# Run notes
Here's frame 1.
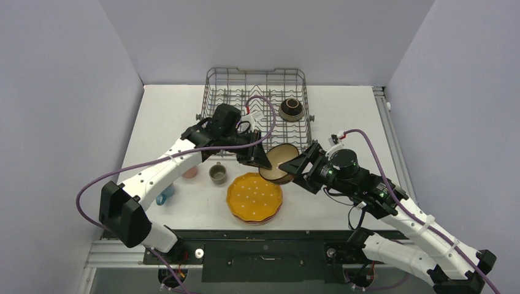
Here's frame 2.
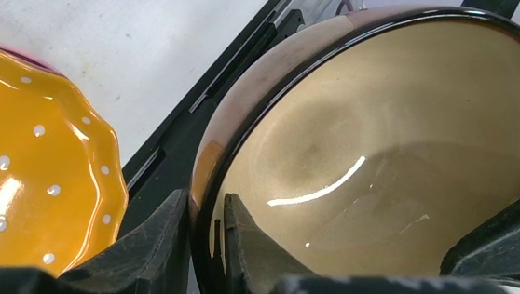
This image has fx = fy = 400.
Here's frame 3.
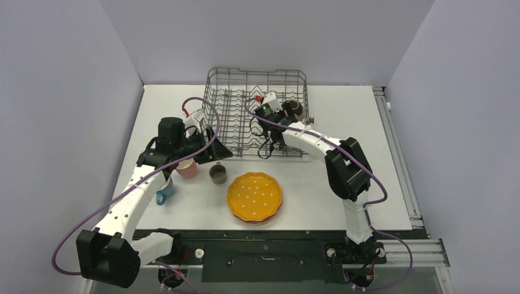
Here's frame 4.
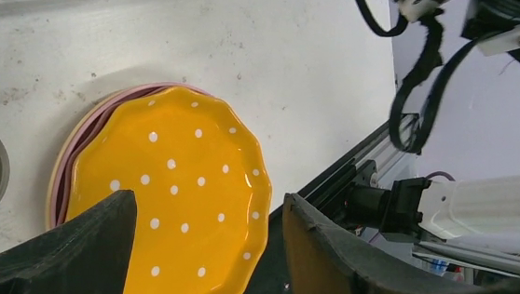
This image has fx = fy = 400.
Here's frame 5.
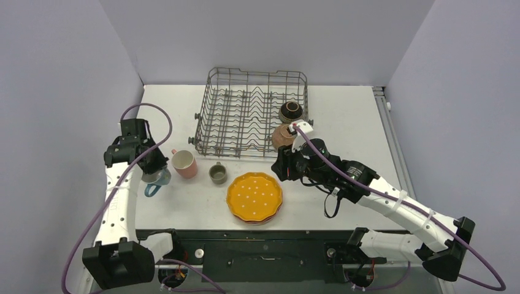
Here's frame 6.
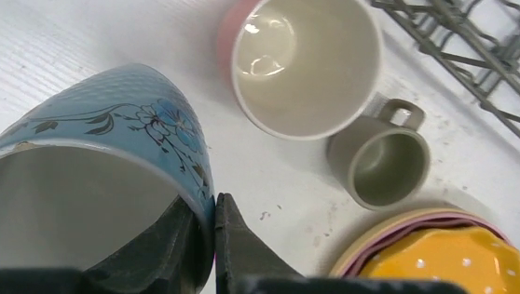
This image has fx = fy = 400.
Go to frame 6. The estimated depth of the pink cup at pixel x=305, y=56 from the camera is 29.3 centimeters.
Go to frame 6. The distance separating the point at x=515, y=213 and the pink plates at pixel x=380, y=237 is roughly 17.7 centimeters.
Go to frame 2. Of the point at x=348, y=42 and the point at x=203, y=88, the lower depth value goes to the point at x=348, y=42.
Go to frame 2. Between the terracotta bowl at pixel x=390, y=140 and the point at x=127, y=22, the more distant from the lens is the point at x=127, y=22.
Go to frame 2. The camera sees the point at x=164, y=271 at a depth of 7.9 centimeters.
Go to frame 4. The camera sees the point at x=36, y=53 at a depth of 27.8 centimeters.
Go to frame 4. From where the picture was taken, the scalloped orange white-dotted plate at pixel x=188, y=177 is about 33.6 centimeters away.
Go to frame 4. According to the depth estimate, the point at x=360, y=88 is 66.7 centimeters from the camera.
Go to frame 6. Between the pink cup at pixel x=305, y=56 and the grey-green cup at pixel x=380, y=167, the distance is 12.1 centimeters.
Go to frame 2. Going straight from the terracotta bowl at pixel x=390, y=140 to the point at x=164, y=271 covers 12.5 centimeters.
